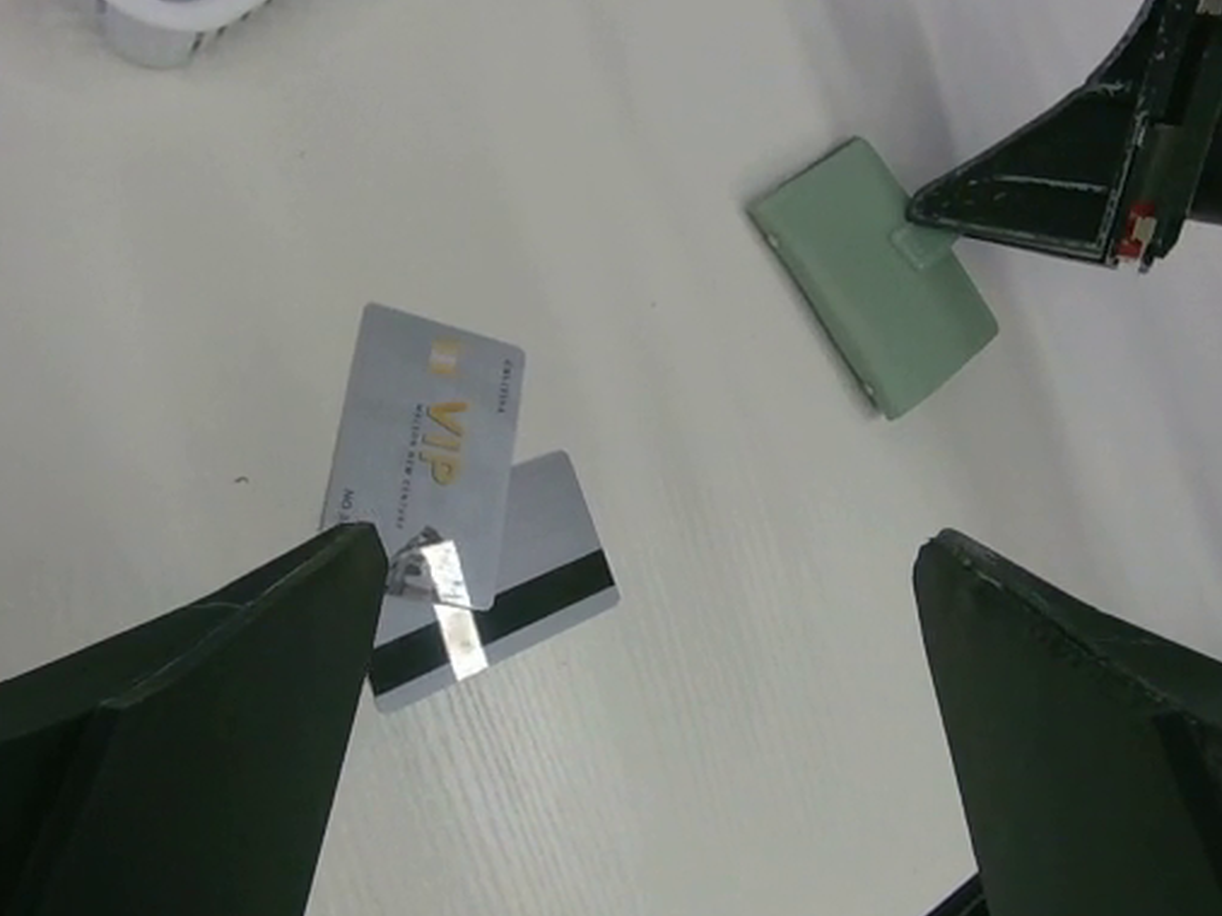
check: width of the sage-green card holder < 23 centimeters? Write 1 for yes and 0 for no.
1
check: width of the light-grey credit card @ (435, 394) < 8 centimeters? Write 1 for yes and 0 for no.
1
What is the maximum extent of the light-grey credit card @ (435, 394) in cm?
8.4 centimeters
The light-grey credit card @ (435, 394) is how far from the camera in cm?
28.9 centimeters
